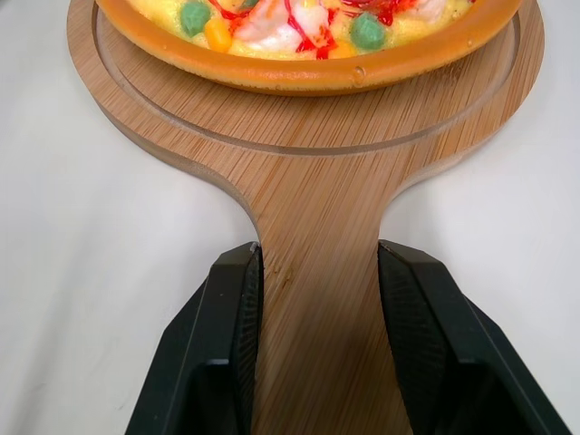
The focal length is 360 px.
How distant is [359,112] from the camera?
4.52 inches

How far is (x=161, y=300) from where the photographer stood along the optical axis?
0.336 feet

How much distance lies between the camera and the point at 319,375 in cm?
8.3

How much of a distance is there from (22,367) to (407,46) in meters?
0.14

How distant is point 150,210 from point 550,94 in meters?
0.16

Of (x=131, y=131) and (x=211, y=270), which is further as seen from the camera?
(x=131, y=131)

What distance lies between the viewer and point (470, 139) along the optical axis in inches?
4.50

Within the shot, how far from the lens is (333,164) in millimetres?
107

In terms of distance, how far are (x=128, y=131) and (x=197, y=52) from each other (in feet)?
0.12

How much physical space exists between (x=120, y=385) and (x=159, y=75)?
3.85 inches

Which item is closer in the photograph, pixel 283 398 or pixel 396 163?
pixel 283 398

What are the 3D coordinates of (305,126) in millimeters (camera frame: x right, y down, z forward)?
(5, -29, 112)

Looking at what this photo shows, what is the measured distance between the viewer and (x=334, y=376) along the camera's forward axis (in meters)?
0.08

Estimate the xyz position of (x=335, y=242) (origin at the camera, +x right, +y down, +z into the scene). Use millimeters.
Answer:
(12, 6, 98)

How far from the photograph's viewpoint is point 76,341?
0.10m

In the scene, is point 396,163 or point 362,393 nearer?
point 362,393

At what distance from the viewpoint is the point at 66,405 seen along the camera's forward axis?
0.292 feet

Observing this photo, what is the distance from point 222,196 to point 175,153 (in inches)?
0.85

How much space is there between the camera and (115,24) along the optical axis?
0.388ft

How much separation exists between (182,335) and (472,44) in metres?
0.12

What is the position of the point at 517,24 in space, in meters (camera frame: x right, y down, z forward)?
(0.087, -0.075, 0.135)
